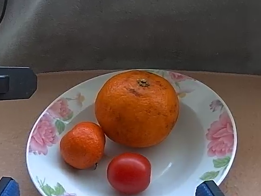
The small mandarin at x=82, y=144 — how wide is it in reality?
3.9 cm
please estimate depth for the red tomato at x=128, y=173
17.8 cm
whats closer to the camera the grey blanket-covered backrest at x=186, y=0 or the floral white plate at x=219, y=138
the floral white plate
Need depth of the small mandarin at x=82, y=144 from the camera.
19.9 cm
